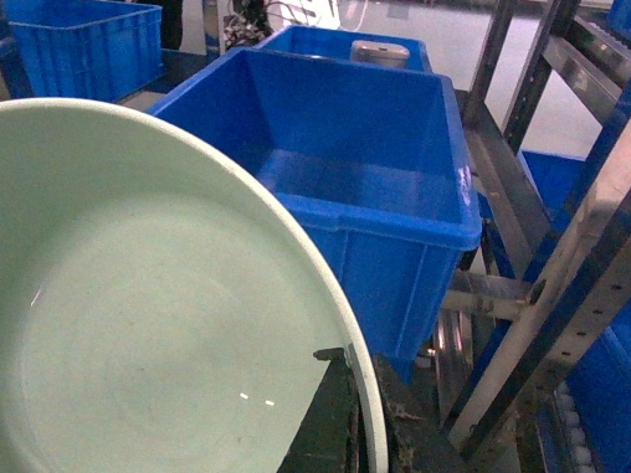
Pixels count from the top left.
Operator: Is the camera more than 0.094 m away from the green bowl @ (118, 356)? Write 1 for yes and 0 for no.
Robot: 1
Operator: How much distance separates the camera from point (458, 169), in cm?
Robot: 50.9 cm
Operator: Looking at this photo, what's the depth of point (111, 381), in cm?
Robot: 12.4 cm
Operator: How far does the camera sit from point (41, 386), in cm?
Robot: 12.4 cm
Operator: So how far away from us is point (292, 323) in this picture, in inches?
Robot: 4.3 in
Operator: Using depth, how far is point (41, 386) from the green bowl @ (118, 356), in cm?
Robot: 2.2 cm
